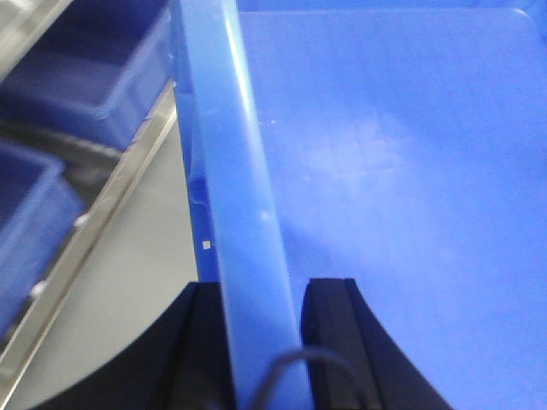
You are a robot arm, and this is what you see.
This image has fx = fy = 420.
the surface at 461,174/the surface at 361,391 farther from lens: surface at 461,174
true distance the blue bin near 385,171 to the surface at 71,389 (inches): 9.8
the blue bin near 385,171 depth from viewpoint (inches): 11.2
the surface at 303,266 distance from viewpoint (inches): 10.7
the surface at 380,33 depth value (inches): 13.1
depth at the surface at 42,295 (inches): 35.4
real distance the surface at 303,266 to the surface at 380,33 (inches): 7.6
